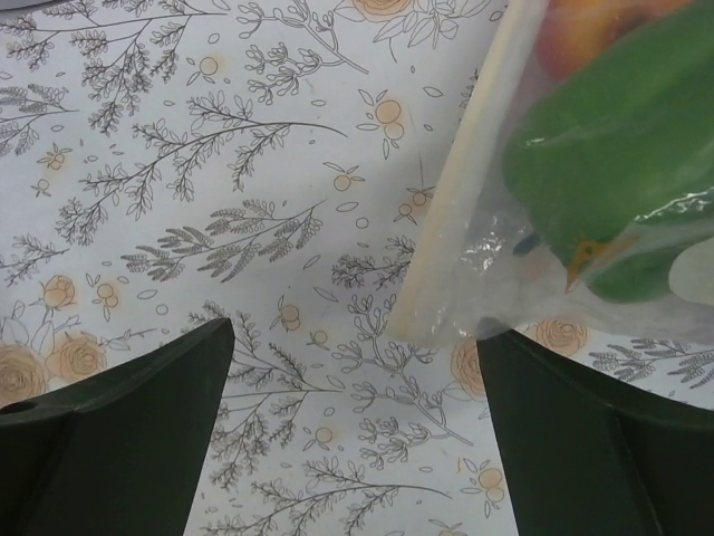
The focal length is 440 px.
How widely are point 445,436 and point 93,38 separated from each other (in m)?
0.28

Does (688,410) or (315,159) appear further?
(315,159)

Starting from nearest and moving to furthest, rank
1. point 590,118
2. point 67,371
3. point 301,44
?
1. point 590,118
2. point 301,44
3. point 67,371

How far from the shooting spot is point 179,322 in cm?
23.5

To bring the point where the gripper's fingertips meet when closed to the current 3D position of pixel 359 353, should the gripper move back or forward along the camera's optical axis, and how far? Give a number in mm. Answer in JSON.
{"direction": "forward", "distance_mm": 84}

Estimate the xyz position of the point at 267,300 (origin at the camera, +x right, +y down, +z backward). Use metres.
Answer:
(-0.048, 0.015, -0.232)

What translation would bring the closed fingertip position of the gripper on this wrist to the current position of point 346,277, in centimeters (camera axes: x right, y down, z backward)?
(-0.4, -1.7, -8.0)

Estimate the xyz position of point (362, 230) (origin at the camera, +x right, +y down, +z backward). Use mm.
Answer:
(2, -22, -227)

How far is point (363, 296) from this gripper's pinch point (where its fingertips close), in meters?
0.08

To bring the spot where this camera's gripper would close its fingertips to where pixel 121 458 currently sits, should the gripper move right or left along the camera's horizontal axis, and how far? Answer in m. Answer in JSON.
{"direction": "left", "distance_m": 0.043}

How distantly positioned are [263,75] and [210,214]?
0.249 feet

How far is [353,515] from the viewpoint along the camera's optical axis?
0.796 feet

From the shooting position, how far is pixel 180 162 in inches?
8.91

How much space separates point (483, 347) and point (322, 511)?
0.522 feet

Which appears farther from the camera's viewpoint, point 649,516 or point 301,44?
point 301,44

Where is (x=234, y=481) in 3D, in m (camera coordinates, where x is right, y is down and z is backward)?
(-0.068, 0.116, -0.243)

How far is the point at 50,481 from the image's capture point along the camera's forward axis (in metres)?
0.06

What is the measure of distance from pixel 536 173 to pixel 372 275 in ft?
0.35

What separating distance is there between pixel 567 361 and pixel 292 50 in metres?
0.19

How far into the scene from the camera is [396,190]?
22.4 cm

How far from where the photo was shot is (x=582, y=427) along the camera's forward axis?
0.08m

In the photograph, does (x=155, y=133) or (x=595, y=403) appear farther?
(x=155, y=133)

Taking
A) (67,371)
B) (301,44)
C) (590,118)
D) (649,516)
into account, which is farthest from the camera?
(67,371)

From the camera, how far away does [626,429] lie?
0.07 metres

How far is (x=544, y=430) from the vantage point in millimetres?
95

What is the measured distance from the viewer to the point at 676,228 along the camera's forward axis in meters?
0.11
